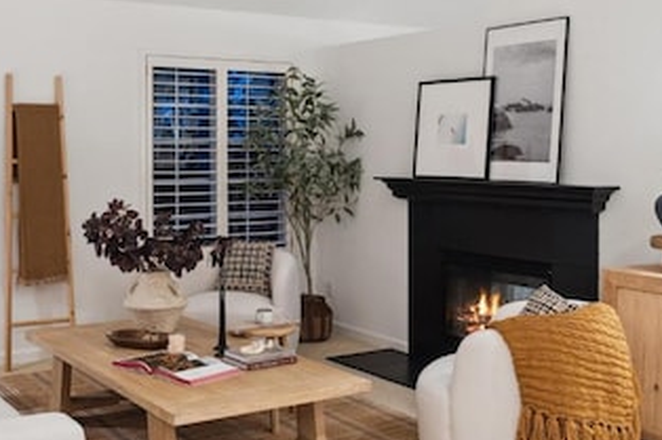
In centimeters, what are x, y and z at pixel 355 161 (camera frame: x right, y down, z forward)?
(17, -43, 662)

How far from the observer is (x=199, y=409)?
132 inches

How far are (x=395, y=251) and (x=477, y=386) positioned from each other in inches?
107

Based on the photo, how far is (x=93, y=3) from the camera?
6.00 meters

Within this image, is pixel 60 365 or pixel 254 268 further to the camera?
pixel 254 268

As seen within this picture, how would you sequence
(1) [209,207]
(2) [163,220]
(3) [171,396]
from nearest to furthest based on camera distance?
(3) [171,396] → (2) [163,220] → (1) [209,207]

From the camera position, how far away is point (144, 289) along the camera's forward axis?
168 inches

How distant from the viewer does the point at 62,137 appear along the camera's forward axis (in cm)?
579

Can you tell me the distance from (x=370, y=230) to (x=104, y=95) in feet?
6.89

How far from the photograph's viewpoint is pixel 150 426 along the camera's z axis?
141 inches

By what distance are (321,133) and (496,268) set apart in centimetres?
193

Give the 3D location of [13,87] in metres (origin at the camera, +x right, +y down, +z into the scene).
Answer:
(-2.04, -0.85, 5.70)

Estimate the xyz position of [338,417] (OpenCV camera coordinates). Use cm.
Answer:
(3, 101, 474)

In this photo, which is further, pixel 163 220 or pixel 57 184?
pixel 57 184

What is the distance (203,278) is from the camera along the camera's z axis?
6.33 metres

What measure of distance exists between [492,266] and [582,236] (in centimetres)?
73

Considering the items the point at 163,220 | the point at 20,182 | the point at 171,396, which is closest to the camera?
the point at 171,396

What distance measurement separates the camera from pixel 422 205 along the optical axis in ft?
19.7

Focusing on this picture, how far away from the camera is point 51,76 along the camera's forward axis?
19.2 feet

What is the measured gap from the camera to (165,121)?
6404 mm

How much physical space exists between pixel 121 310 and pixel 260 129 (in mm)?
1628

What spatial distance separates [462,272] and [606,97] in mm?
1515

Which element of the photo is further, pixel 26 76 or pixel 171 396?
pixel 26 76
